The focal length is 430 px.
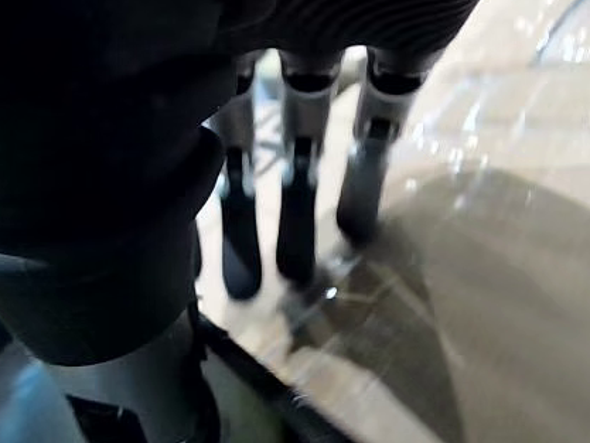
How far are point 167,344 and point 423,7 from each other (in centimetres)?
8.3

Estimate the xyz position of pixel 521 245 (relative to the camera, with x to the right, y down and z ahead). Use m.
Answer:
(0.060, 0.006, 0.122)

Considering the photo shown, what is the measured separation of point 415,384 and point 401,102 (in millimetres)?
75

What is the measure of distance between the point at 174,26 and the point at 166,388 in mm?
74

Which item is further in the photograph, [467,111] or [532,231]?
[467,111]

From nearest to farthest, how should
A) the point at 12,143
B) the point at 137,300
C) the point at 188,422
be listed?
the point at 12,143 → the point at 137,300 → the point at 188,422

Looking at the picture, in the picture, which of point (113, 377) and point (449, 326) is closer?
point (113, 377)

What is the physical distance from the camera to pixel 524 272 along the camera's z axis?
0.382ft

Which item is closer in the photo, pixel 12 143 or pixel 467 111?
pixel 12 143

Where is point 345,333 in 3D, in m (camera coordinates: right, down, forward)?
(0.016, 0.036, 0.139)

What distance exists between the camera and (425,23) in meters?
0.088

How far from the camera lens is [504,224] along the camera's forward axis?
0.129 metres

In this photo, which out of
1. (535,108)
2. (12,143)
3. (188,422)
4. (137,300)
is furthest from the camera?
(535,108)

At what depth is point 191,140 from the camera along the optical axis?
0.226 ft

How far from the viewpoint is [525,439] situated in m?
0.093

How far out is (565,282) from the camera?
0.109 metres

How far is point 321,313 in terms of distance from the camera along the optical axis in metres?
0.153

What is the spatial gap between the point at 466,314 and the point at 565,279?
0.077 ft

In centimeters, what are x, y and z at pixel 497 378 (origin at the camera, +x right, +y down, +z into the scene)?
(4.6, 3.6, 10.5)

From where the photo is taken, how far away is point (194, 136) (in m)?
0.070

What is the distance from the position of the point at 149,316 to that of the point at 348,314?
3.16 inches

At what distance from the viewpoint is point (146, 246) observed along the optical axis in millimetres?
66

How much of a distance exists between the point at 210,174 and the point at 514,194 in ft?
0.319
